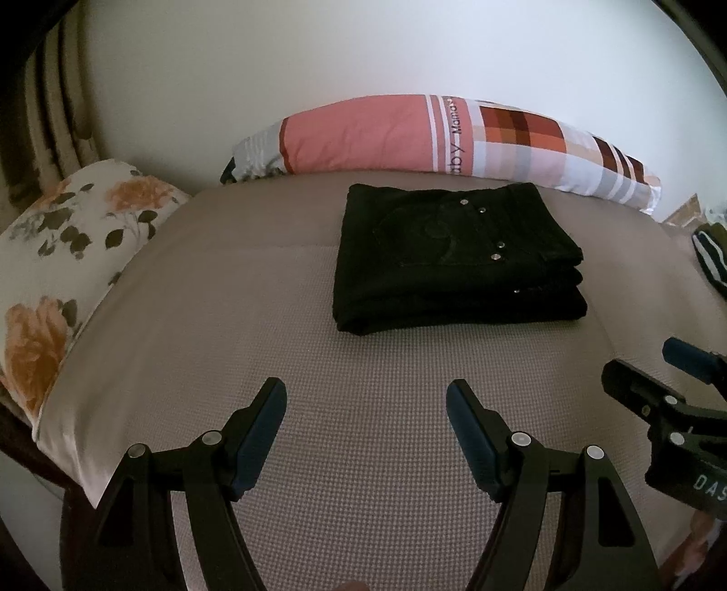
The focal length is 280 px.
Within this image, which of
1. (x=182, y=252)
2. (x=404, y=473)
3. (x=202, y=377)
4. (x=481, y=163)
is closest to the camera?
(x=404, y=473)

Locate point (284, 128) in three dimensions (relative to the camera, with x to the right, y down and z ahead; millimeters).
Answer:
(-163, -366, 471)

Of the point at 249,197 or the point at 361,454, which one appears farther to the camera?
the point at 249,197

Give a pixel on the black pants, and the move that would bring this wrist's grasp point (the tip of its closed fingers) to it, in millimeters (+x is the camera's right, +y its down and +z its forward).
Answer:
(454, 259), offset (87, -81, 126)

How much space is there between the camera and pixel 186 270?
1.085 ft

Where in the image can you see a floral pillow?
(59, 254)

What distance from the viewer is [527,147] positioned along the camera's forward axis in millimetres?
383

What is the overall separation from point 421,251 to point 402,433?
0.571ft

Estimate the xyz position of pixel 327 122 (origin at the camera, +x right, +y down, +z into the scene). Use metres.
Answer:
(-0.071, -0.356, 0.451)

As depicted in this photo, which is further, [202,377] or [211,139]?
[211,139]

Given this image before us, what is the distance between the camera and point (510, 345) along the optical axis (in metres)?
0.219

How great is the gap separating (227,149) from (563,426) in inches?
30.85

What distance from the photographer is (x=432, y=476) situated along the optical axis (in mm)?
155

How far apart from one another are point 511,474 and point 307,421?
0.157m

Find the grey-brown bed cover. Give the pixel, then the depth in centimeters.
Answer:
[317,363], 22.2 centimeters

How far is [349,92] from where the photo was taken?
0.444m

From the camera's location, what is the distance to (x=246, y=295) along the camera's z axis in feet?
0.937

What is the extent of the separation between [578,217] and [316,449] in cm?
53.2

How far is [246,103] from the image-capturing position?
466 millimetres

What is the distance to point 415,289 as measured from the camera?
0.232 meters
